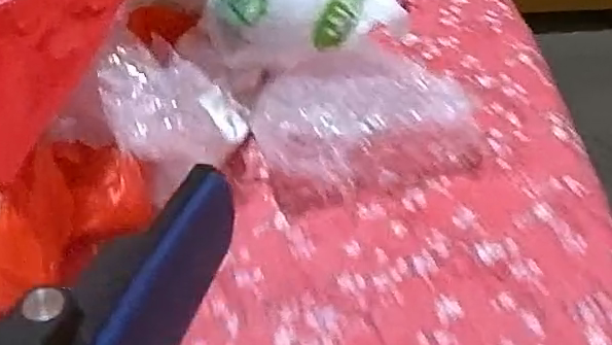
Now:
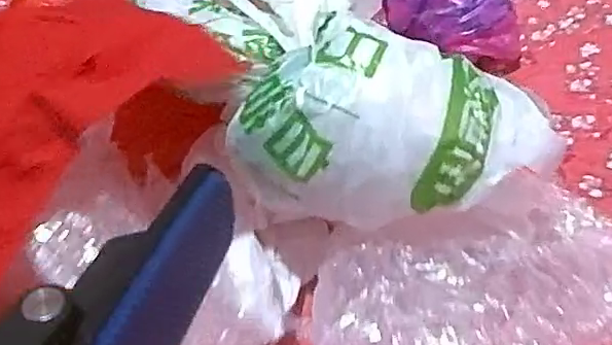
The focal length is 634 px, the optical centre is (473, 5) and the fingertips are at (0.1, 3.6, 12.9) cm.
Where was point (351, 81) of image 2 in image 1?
out of view
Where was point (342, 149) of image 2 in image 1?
[273, 3]
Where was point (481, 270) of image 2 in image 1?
[357, 90]
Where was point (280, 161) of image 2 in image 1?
[238, 13]
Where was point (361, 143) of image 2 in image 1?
[284, 0]
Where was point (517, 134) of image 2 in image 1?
[376, 6]
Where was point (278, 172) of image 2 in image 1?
[237, 20]
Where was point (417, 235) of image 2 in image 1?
[318, 68]
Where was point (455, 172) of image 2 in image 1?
[337, 22]
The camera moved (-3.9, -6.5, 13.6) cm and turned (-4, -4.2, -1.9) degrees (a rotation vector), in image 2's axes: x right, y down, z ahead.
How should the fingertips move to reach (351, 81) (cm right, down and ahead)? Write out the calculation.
Match in image 1: out of view, so can't triangulate
Depth by eye ≈ 17.4 cm
Right of the camera = (x − centre x) × depth / focal length = (351 − 473) × 17.4 / 634 = -3.3 cm
Down from the camera = (y − centre y) × depth / focal length = (81 − 5) × 17.4 / 634 = 2.1 cm
Offset = (right, down, depth) − fingertips = (-3.3, 2.1, 17.4) − (0.1, 3.6, 12.9) = (-3.4, -1.5, 4.5) cm
Is that point where the fingertips would close? no
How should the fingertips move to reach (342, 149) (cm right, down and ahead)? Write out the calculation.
Match in image 1: (273, 3)
Lens distortion: small
With the camera's turn undone = (273, 3) rotated by (4, 4.2, 1.9) degrees = (323, -47)
Parallax in y = -47 − 149 = -196 px
Pixels from centre = -47 − 5 = -52 px
Depth = (focal length × move down − pixels from centre × move ahead) / parallax = (634 × (-6.5) − (-52) × 13.6) / (-196) = (-4121 − (-707.2)) / (-196) = -3413.8 / (-196) = 17.4 cm
Right of the camera ≈ -3.7 cm
Down from the camera ≈ 4.1 cm
Offset = (right, down, depth) − fingertips = (-3.7, 4.1, 17.4) − (0.1, 3.6, 12.9) = (-3.8, 0.5, 4.5) cm
Is that point where the fingertips would close? no
